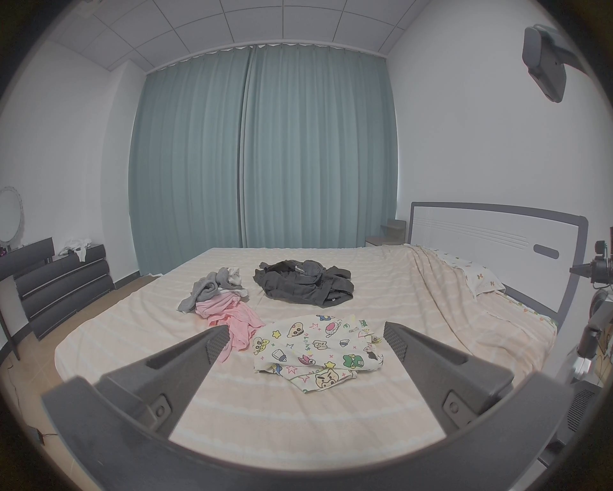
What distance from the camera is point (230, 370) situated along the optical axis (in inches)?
12.42

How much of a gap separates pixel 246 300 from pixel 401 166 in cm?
199.3

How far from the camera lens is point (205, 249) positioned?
65.28 inches

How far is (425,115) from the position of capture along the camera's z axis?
1065 millimetres

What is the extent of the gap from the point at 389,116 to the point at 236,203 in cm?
201.9

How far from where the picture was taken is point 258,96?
1.360 m

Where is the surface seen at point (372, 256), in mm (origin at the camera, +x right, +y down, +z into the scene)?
(514, 82, 1224)

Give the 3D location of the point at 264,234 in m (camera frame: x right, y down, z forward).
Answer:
(-0.424, -0.114, 1.689)

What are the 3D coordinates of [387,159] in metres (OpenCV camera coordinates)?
(0.946, -0.996, 1.651)

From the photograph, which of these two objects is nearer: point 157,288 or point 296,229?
point 157,288

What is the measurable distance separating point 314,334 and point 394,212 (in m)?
1.859

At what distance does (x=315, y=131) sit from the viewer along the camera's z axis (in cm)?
149.7

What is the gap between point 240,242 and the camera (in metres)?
1.674

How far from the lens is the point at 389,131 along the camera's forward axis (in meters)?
1.559

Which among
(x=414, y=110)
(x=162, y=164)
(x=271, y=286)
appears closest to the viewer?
(x=271, y=286)

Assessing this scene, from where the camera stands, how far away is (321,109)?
56.88 inches

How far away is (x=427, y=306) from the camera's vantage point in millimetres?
543

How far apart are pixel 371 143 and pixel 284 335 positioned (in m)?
1.983

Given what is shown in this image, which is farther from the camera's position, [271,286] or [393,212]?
[393,212]

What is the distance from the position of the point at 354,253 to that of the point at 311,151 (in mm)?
1101

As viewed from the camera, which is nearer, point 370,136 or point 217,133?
point 217,133

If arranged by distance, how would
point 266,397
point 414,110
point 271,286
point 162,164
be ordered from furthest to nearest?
point 162,164, point 414,110, point 271,286, point 266,397

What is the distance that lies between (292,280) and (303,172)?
1242 mm
